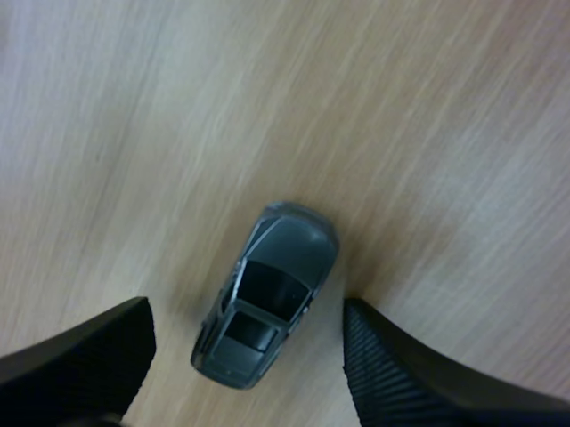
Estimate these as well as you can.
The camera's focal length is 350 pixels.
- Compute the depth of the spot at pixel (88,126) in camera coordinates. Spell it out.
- Eleven centimetres
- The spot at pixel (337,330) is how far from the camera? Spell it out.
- Twelve centimetres
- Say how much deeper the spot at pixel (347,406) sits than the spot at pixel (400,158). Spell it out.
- Three centimetres
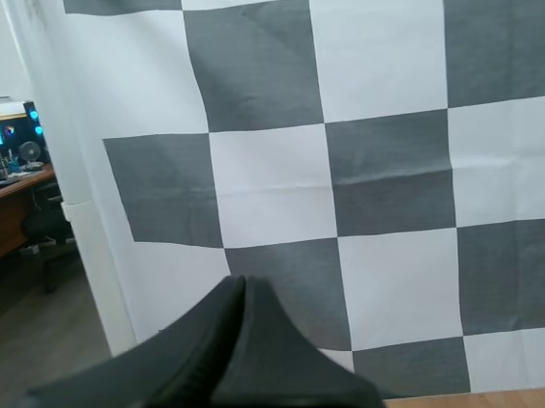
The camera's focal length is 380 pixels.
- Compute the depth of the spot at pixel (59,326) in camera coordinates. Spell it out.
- Two hundred eighteen centimetres
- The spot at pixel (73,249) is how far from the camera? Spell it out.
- Three hundred five centimetres
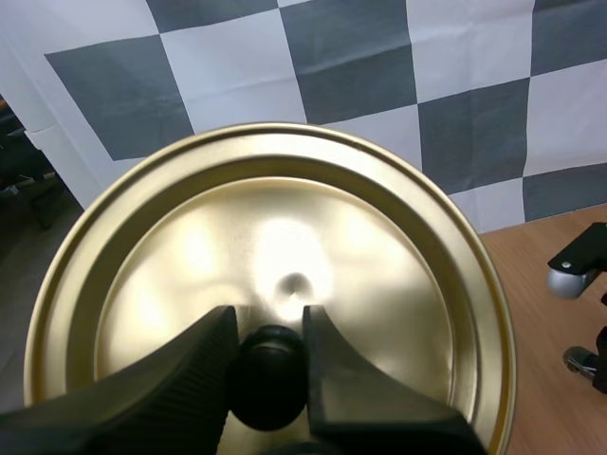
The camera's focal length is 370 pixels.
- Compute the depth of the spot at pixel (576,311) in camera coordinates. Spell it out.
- Forty-seven centimetres
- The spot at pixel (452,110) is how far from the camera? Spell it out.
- Fifty-two centimetres
